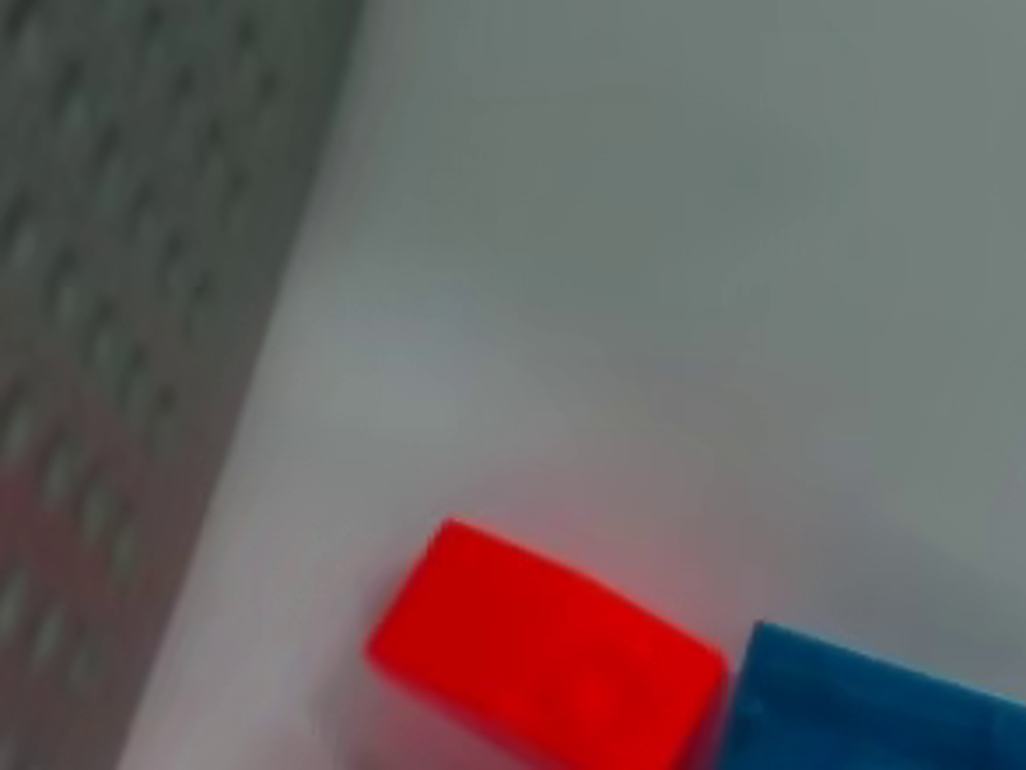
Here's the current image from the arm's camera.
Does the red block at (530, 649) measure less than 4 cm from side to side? Yes.
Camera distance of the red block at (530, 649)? That's 19.6 cm.
